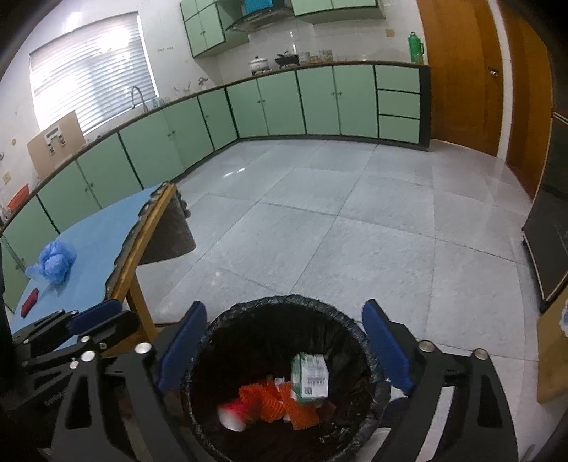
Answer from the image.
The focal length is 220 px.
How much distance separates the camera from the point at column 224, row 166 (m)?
1.90
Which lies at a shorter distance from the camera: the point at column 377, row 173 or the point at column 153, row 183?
point at column 377, row 173
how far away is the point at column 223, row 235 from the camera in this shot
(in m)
1.10
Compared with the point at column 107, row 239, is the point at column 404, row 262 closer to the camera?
no
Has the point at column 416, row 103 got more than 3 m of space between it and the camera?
no
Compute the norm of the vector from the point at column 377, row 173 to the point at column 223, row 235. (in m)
1.03
